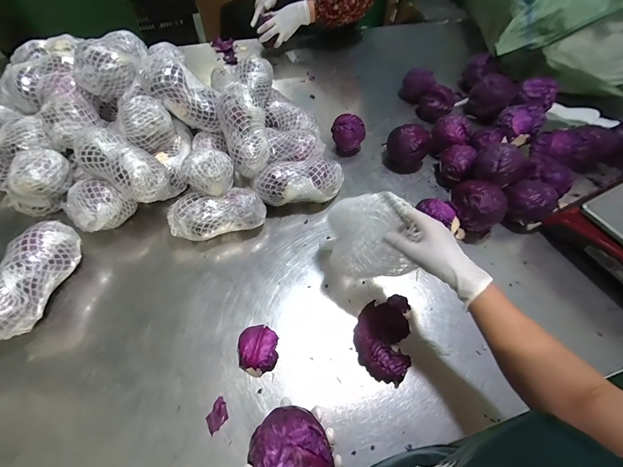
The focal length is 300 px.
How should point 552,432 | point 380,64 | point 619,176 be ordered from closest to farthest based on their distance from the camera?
point 552,432
point 619,176
point 380,64

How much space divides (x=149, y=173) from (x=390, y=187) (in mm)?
516

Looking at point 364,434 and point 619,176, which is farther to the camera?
point 619,176

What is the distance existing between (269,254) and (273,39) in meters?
0.76

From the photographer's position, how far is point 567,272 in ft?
2.00

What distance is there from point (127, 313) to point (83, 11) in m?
1.80

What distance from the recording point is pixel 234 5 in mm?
1194

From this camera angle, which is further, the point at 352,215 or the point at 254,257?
the point at 254,257

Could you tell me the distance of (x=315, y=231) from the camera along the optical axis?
64.6 centimetres

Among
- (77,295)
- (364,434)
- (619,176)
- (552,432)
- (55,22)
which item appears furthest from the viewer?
(55,22)

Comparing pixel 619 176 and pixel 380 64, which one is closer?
pixel 619 176

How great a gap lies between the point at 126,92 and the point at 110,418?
605mm

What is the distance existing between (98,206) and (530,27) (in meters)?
1.04

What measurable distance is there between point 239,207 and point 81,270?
13.18 inches

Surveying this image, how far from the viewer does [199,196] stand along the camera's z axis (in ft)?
1.89

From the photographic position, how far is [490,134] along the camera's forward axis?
0.72 meters

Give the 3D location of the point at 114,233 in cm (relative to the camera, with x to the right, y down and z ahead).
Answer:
(-41.8, 0.0, 63.4)

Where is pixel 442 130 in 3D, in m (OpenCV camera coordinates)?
(0.316, -0.249, 0.723)

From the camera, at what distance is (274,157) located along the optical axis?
679 mm

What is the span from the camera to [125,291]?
57.0 centimetres

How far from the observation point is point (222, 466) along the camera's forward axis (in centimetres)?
42.4

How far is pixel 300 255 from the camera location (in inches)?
24.25

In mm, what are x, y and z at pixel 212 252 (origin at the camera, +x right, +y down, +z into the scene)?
(-205, 40, 619)
